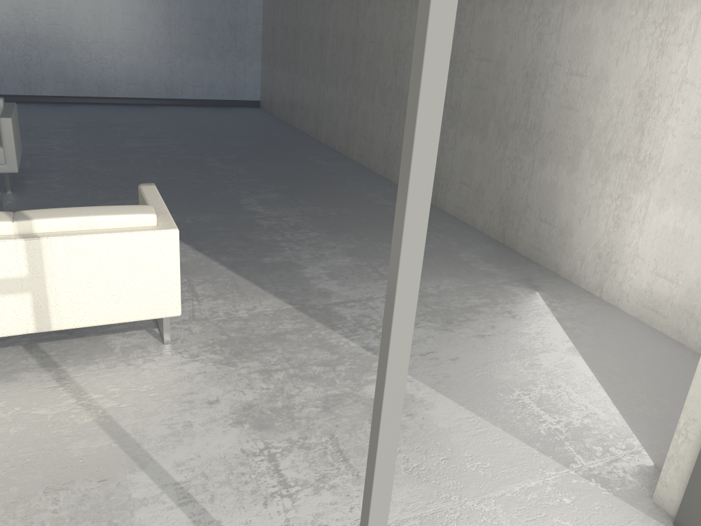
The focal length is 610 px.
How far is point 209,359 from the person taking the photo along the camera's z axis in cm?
284

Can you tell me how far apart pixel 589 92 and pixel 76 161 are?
475 cm

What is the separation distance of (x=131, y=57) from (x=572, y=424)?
8709mm

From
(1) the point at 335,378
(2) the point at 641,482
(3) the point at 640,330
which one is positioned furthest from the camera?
(3) the point at 640,330

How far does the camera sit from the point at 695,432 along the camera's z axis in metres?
2.03

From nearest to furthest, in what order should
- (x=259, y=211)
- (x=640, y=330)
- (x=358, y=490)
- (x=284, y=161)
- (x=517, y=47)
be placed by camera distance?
1. (x=358, y=490)
2. (x=640, y=330)
3. (x=517, y=47)
4. (x=259, y=211)
5. (x=284, y=161)

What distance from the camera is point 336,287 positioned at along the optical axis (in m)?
3.72

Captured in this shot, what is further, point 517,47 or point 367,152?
point 367,152

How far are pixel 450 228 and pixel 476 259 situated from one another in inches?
26.5

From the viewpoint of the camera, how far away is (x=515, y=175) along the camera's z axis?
178 inches

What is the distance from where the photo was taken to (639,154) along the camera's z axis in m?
3.53

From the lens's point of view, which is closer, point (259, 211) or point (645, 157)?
point (645, 157)

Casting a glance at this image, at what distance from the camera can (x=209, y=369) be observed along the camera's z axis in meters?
2.76

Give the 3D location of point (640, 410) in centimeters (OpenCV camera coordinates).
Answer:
(131, 67, 274)

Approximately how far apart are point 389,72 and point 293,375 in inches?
165

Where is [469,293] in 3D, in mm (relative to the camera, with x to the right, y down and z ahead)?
(746, 190, 3790)

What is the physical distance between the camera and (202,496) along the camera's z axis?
2.05 meters

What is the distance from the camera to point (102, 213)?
8.71 feet

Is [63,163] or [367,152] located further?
[367,152]

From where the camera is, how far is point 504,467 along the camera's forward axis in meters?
2.31

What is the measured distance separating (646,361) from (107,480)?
2615 mm

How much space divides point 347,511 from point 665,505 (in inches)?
44.7

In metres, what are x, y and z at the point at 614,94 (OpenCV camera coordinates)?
(1.59, -1.01, 3.66)
